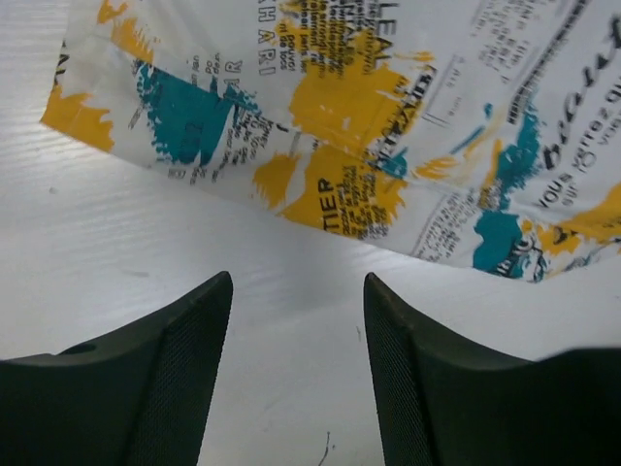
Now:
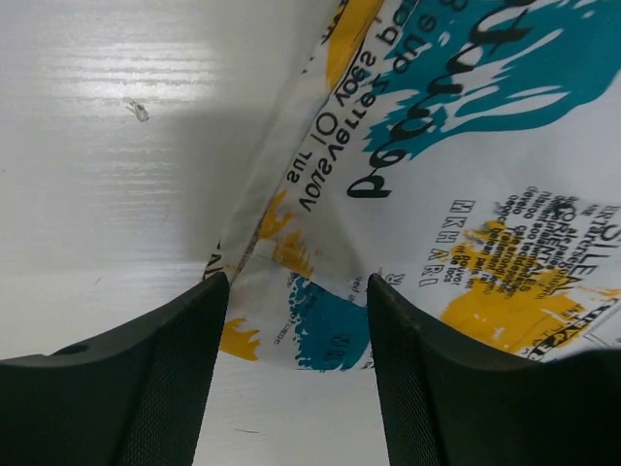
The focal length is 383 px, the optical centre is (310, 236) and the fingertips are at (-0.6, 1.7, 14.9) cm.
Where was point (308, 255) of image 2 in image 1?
[148, 41]
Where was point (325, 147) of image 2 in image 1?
out of view
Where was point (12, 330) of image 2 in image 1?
out of view
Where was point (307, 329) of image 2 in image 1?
[159, 117]
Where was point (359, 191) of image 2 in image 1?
out of view
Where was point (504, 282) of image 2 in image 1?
[330, 58]
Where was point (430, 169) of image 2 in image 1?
out of view
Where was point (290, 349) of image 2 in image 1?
[146, 135]
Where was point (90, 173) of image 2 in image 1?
out of view
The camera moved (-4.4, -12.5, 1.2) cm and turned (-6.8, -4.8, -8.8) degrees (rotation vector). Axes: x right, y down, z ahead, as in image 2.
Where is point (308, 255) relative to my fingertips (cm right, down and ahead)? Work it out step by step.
Match in image 1: (148, 41)
Lens distortion: small
With the camera's turn undone = (148, 41) rotated by (6.8, 4.8, 8.8) degrees = (210, -35)
Disparity in y = -35 - 255 = -290 px
Pixels from centre = -35 - 236 = -271 px
Depth = (focal length * move down - pixels from centre * move ahead) / disparity = (383 * (-12.5) - (-271) * 1.2) / (-290) = (-4787.5 - (-325.2)) / (-290) = -4462.3 / (-290) = 15.4 cm
Right of the camera = (x - centre x) * depth / focal length = (308 - 310) * 15.4 / 383 = -0.1 cm
Down from the camera = (y - centre y) * depth / focal length = (255 - 236) * 15.4 / 383 = 0.8 cm
From the fingertips = (right, down, depth) - fingertips = (-0.1, 0.8, 15.4) - (-0.6, 1.7, 14.9) = (0.5, -0.9, 0.5) cm
Between the fingers? maybe
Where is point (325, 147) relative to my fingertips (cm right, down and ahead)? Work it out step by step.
Match in image 1: out of view, so can't triangulate
Depth by eye ~ 13.5 cm
Right of the camera = (x - centre x) * depth / focal length = (325 - 310) * 13.5 / 383 = 0.5 cm
Down from the camera = (y - centre y) * depth / focal length = (147 - 236) * 13.5 / 383 = -3.1 cm
From the fingertips = (right, down, depth) - fingertips = (0.5, -3.1, 13.5) - (-0.6, 1.7, 14.9) = (1.1, -4.8, -1.4) cm
Between the fingers? no
